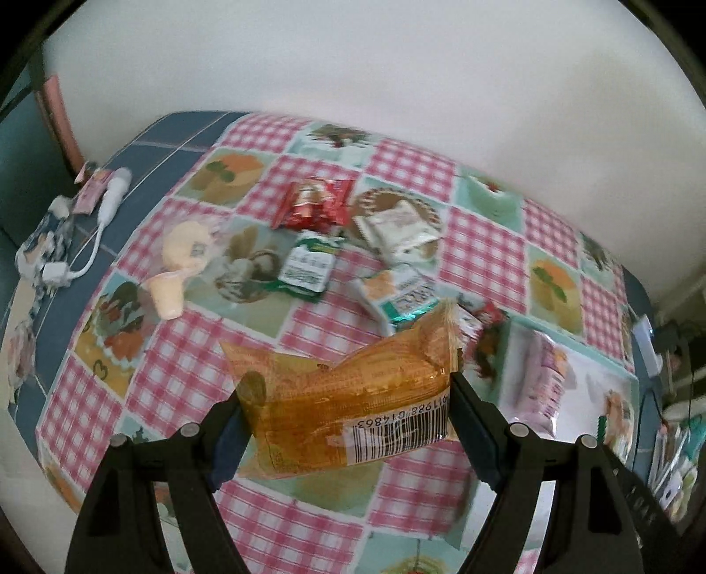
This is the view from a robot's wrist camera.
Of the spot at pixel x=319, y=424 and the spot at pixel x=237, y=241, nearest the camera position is the spot at pixel x=319, y=424.
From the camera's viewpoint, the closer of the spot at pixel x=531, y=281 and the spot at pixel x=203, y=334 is the spot at pixel x=203, y=334.
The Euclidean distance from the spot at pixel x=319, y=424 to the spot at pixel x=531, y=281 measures 12.8 in.
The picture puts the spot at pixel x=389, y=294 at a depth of 9.1 in.
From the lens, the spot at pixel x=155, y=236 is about 10.4 in away.
